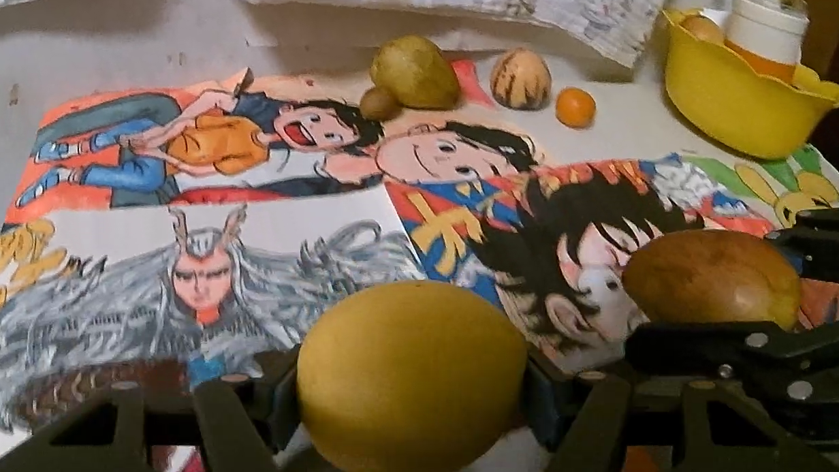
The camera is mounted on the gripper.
Thinking about the green mango, would the cartoon drawings need to go farther away from the camera or closer to the camera to end up in the same spot?
[A] closer [B] farther
[B]
In the photo, is the yellow bowl at (x=742, y=107) right or left of the cartoon drawings?
[A] right [B] left
[A]
In this wrist-camera image, is the white jar closer to the camera than the round yellow fruit at (x=412, y=380) or farther from it?
[A] closer [B] farther
[B]
Taking the round yellow fruit at (x=412, y=380) as the starting point, is the yellow bowl at (x=742, y=107) up or down in the frame?
[A] down [B] up
[B]
Horizontal direction for moving the round yellow fruit at (x=412, y=380) to the small orange at (x=575, y=107)? (left/right)
[A] right [B] left
[A]
If the round yellow fruit at (x=412, y=380) is your reference, is the small orange at (x=575, y=107) up or down in this image?
[A] up [B] down
[A]
I need to know whether the green mango is narrow enough for fingers that open to 8cm. Is it?
[A] Yes [B] No
[A]
